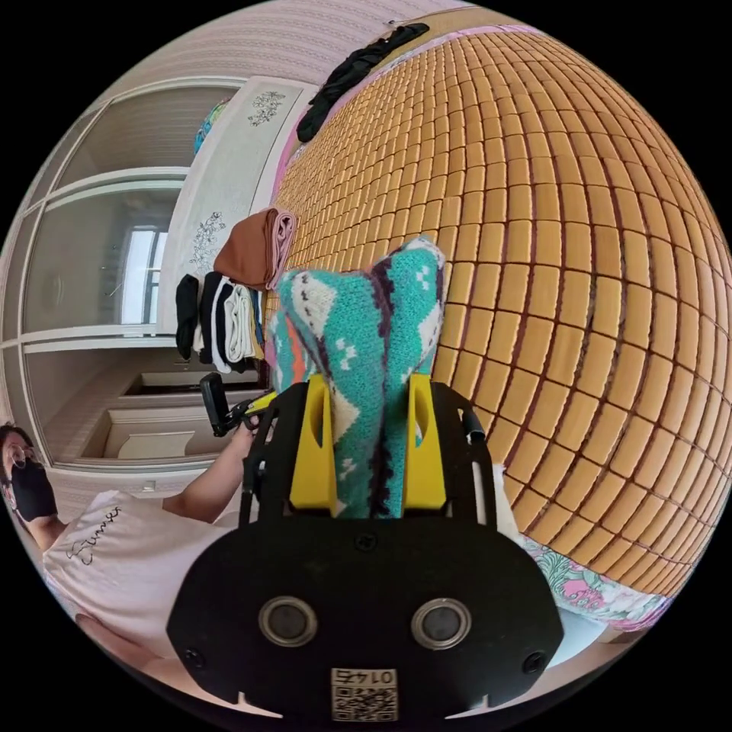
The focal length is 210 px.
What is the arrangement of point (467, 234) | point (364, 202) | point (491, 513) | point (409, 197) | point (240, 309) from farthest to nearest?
point (240, 309) → point (364, 202) → point (409, 197) → point (467, 234) → point (491, 513)

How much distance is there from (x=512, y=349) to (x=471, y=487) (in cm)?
11.7

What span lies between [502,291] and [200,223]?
1272 mm

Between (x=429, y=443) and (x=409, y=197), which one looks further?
(x=409, y=197)

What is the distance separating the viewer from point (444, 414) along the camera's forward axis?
8.6cm

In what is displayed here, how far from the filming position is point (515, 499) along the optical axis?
12.4cm

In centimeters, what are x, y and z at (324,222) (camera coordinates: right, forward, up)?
(-8.0, 35.2, 29.4)

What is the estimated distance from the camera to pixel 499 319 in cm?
14.2

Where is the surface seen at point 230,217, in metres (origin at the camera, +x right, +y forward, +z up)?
(-0.674, 0.770, 0.776)

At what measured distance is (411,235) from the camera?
205mm

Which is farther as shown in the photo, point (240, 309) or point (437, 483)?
point (240, 309)

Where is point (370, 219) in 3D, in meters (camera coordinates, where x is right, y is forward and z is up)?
(0.007, 0.251, 0.211)

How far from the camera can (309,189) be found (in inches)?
16.90

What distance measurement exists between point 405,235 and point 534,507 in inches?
11.30

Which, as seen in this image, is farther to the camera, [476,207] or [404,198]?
[404,198]

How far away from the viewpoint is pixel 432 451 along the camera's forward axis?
7.2 centimetres

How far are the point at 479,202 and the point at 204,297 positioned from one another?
760 mm

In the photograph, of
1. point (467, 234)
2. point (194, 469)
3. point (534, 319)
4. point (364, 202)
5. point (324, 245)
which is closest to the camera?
point (534, 319)

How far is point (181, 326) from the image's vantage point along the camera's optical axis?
51.5 centimetres

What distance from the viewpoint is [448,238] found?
16.9 centimetres

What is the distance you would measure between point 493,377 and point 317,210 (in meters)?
0.469

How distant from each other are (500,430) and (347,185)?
43.2 centimetres

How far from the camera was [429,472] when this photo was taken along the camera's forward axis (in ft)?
0.216
